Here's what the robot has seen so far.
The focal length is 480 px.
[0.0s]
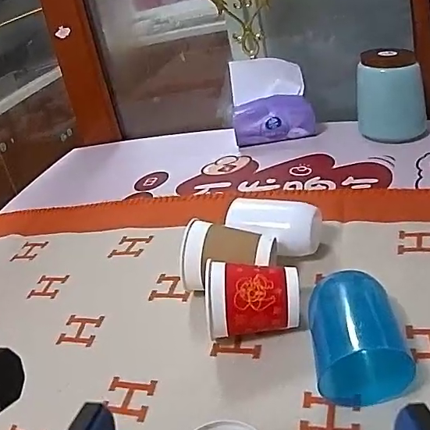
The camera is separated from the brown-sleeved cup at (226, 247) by 45.0 cm.
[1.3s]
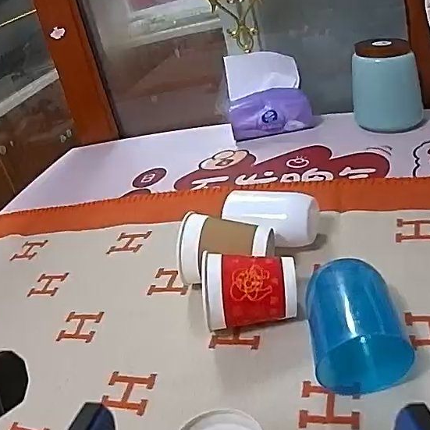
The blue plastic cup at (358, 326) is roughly 6.9 cm across.
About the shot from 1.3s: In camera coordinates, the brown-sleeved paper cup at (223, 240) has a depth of 44.8 cm.
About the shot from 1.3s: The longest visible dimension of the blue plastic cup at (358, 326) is 10.8 cm.
